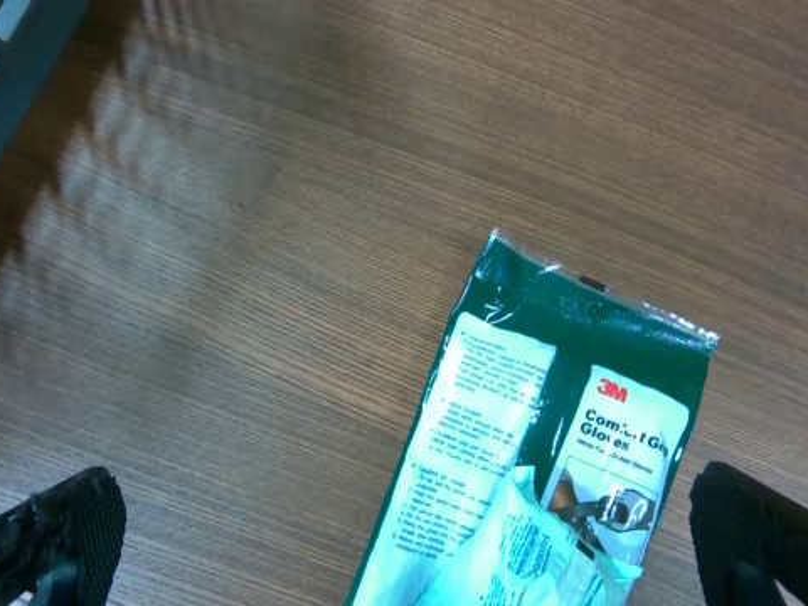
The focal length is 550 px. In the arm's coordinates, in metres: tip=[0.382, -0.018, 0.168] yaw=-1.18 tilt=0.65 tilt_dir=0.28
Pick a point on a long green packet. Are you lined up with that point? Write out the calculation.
Long green packet: pixel (563, 394)
Going straight down, the gripper lands at: (374, 440)
Error right in the picture ≈ 0.092 m
Error up in the picture ≈ 0.023 m
Picture right, in the arm's axes = (cos(yaw), sin(yaw)) = (cos(-1.18), sin(-1.18)) = (0.381, -0.925)
Picture up, in the arm's axes = (-sin(yaw), cos(yaw)) = (0.925, 0.381)
Move = error right × picture right + error up × picture up = 0.092 × (0.381, -0.925) + 0.023 × (0.925, 0.381) = (0.056, -0.076) m
New position = tip + move = (0.382, -0.018) + (0.056, -0.076) = (0.438, -0.094) m
Length of the move = √(0.056² + (-0.076)²) = 0.094 m
Lined up (within 0.02 m)? 0.094 ≥ 0.02, so no
